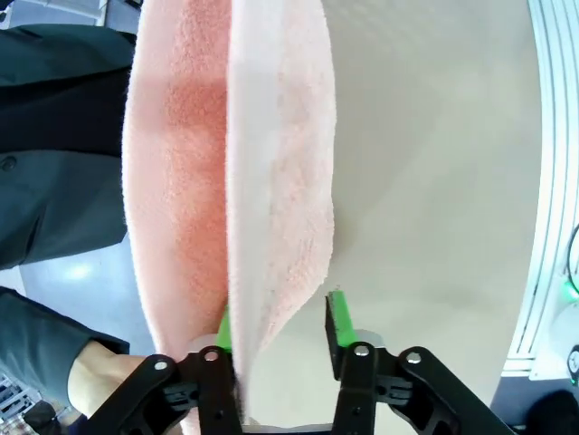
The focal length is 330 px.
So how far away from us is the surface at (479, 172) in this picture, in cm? 35.6 centimeters
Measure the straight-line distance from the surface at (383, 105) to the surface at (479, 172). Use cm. 14.7 centimeters
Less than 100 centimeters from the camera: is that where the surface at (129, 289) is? no
